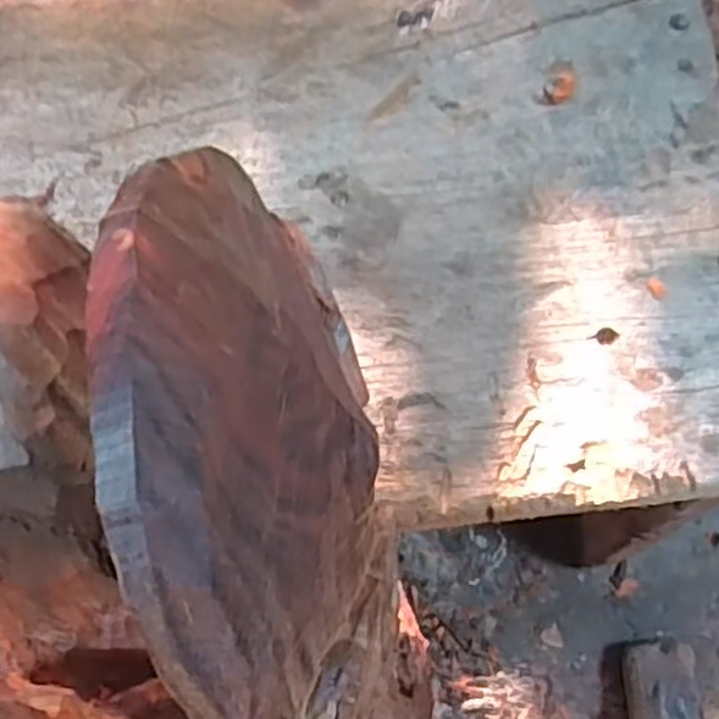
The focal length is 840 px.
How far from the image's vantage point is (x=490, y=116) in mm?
360

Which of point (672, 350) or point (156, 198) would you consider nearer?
point (156, 198)

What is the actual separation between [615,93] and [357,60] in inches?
4.18

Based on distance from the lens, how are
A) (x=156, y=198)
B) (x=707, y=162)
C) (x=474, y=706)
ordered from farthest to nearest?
(x=474, y=706) > (x=707, y=162) > (x=156, y=198)

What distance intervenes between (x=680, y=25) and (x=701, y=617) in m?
0.39

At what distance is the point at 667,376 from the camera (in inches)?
12.45

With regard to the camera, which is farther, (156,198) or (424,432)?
(424,432)

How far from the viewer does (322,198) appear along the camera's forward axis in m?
0.35

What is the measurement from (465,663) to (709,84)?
38.8 cm

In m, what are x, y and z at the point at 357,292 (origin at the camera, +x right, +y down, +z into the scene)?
(0.000, -0.023, 0.336)

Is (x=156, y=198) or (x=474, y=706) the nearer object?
(x=156, y=198)

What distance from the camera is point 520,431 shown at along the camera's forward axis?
0.31m

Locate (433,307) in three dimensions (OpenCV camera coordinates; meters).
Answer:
(0.029, -0.018, 0.333)

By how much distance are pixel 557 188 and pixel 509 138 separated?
29 millimetres

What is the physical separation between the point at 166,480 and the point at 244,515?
0.02 m

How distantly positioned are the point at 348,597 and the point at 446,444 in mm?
127

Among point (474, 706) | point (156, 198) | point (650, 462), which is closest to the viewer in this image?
point (156, 198)

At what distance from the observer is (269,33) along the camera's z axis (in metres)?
0.38

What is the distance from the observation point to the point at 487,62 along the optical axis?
369 millimetres

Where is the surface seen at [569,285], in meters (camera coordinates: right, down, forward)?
(0.082, -0.027, 0.331)

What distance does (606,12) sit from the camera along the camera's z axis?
0.37 meters

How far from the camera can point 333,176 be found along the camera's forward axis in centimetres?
35.5

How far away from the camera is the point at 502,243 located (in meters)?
0.34
